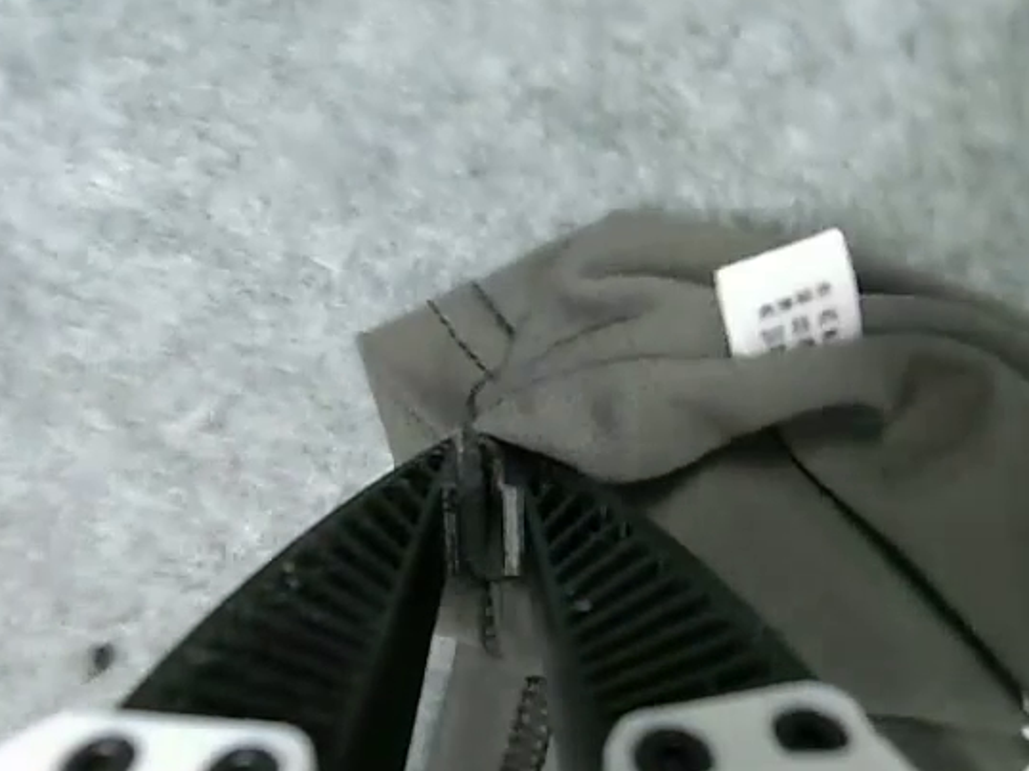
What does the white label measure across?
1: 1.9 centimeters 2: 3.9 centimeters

1

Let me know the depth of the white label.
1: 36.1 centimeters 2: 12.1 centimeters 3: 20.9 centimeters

2

